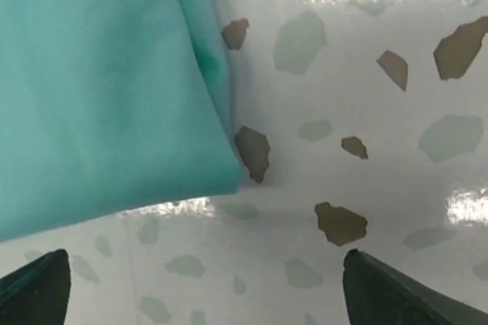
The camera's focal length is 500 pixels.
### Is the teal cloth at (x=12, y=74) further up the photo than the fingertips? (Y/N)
Y.

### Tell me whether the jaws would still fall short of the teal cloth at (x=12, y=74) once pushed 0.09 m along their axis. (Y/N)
N.

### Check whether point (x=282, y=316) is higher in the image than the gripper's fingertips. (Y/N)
N.

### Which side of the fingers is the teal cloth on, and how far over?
That's 0.070 m to the left.

